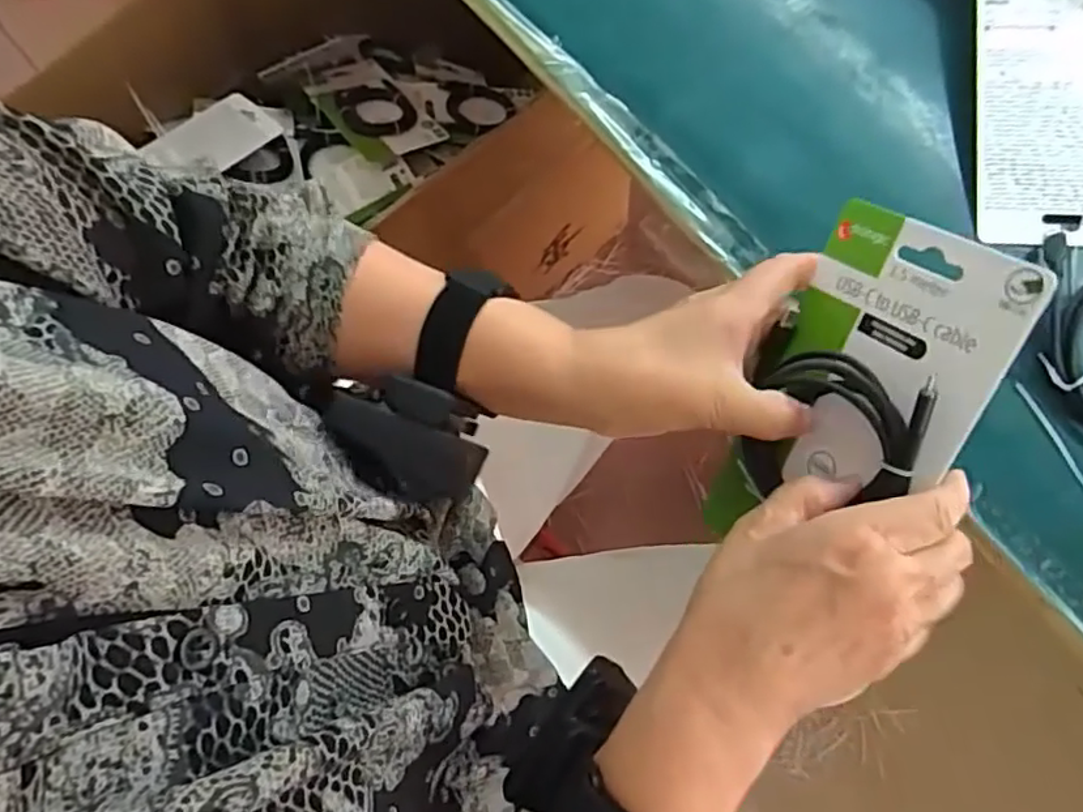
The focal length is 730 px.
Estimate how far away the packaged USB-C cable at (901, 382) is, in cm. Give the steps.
Edge pixels: (902, 215), (715, 531)
Actual size ≈ 16.4 cm
Size in the image = √((902 − 715)² + (531 − 215)²) = 367 px
Depth = focal length × actual size ÷ size in the image = 730 × 16.4 ÷ 367 = 32.6 cm
